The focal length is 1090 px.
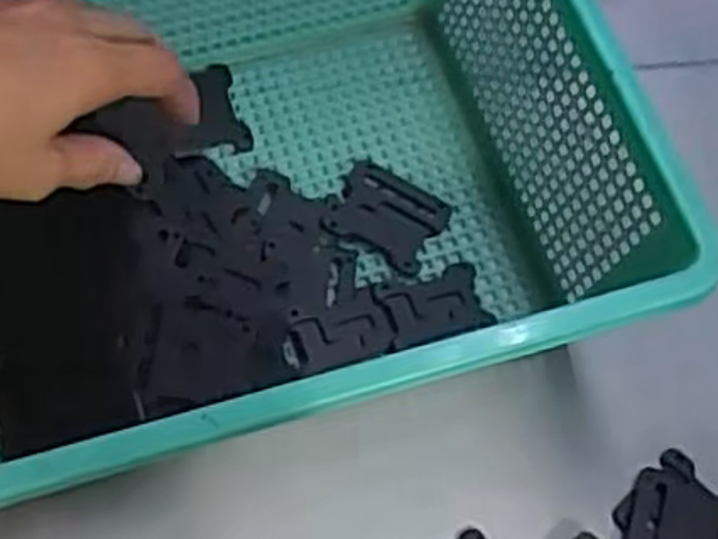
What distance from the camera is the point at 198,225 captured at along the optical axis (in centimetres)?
49.0

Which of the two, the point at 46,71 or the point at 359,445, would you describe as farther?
the point at 359,445

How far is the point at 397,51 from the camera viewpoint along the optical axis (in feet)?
1.84

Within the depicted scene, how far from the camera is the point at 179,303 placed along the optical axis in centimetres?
46.8

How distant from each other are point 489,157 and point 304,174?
0.297 ft

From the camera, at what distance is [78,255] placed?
0.47 m

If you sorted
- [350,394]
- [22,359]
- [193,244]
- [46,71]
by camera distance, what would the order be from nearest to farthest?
[46,71]
[350,394]
[22,359]
[193,244]

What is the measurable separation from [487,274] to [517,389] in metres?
0.06

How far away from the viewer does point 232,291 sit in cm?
47.8

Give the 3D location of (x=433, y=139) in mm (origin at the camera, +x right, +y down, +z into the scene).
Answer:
(36, -64, 539)

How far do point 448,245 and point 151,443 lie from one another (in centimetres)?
20.1

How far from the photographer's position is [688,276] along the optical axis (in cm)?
41.1

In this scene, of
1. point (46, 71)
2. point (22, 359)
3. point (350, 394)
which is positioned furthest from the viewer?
point (22, 359)

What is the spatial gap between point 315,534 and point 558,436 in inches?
4.53

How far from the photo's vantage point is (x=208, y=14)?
522 millimetres

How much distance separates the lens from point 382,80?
55.1 centimetres

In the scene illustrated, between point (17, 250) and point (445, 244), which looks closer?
point (17, 250)

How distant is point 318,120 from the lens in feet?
1.76

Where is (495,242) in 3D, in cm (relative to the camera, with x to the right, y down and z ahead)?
(6.3, -1.3, 52.0)

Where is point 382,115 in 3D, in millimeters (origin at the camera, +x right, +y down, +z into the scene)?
(11, -76, 542)

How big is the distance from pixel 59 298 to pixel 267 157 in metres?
0.13

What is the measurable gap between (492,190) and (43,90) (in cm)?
25.7

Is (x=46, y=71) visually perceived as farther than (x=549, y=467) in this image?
No
